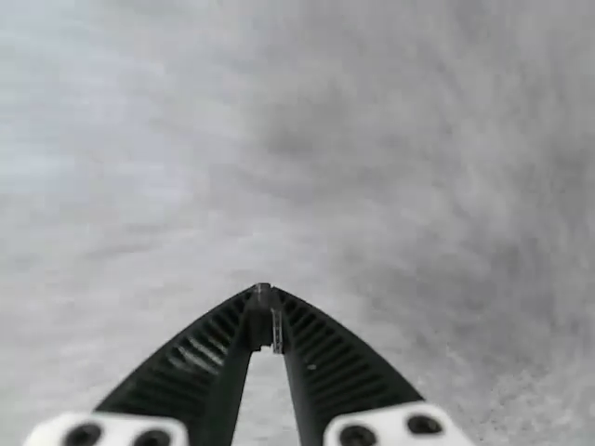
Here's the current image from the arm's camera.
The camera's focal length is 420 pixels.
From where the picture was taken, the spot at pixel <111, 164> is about 15 centimeters away.
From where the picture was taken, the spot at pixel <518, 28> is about 13 centimeters away.
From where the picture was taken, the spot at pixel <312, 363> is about 9 centimeters away.
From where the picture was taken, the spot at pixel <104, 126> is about 15 centimeters away.
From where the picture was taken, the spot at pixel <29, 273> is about 17 centimeters away.
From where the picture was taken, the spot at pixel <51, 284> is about 17 centimeters away.
